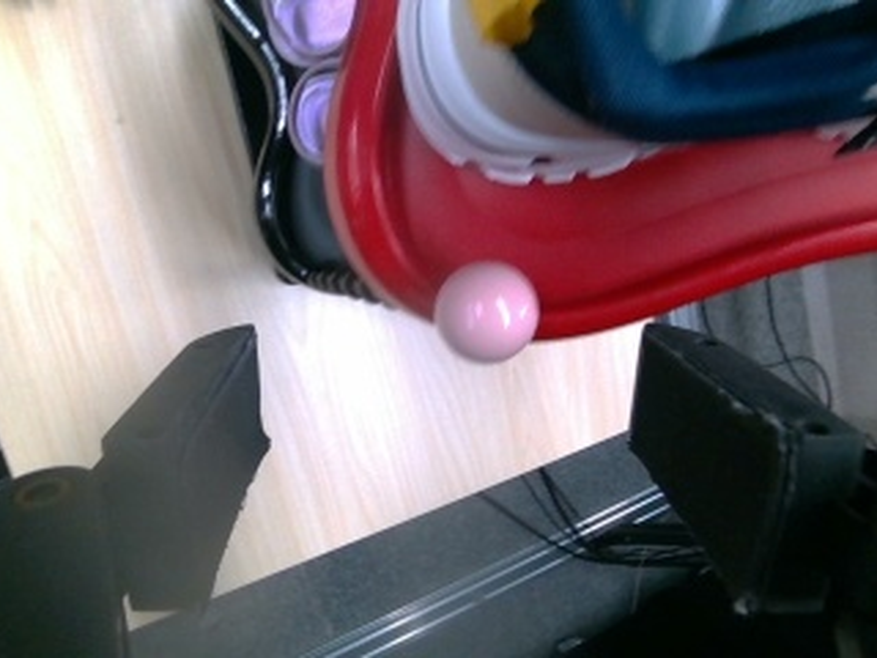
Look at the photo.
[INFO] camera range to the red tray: 19.1 centimeters.
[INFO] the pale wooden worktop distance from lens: 44.5 centimeters.
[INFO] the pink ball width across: 3.0 centimeters.
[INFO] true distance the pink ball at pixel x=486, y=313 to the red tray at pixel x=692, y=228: 7.8 centimeters.
